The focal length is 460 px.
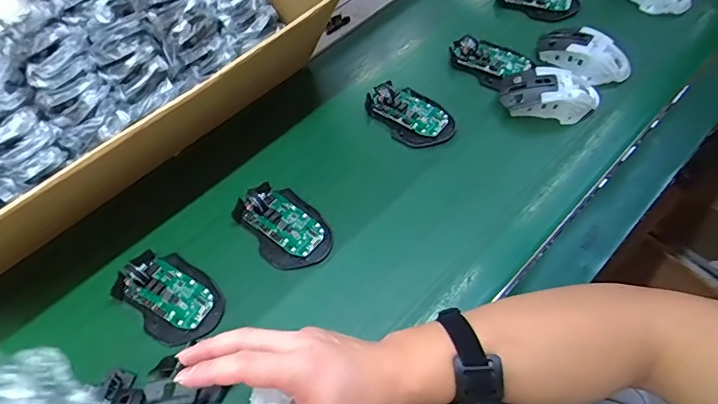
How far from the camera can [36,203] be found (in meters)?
0.494

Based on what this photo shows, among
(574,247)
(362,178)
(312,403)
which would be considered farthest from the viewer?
(362,178)

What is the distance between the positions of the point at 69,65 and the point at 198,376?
0.393 meters

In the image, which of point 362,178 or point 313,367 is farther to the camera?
point 362,178

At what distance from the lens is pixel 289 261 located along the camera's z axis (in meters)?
0.477

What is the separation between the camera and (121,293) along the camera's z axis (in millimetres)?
463

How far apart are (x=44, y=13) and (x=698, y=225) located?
1.342m

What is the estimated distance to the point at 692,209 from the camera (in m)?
1.093

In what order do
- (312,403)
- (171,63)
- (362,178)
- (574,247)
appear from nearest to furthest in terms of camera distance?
1. (312,403)
2. (574,247)
3. (171,63)
4. (362,178)

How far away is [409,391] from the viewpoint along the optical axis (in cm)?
34.4

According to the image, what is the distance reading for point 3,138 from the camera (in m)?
0.468

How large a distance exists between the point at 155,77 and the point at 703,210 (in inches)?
47.00

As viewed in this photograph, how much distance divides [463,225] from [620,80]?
269 mm

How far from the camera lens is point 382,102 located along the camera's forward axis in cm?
56.8

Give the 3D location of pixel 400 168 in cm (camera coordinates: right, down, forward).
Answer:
(5.2, -4.2, 57.5)

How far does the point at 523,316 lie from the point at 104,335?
39.3 cm

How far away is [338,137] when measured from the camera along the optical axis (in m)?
0.615

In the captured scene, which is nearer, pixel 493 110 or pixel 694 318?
pixel 694 318

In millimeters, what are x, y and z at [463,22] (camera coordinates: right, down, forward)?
(161, -278, 711)

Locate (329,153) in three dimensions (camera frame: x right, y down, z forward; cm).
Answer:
(-4.1, -6.7, 63.4)

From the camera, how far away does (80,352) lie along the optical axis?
1.451 feet

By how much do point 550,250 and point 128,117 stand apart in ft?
1.591

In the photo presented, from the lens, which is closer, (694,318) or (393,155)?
(694,318)
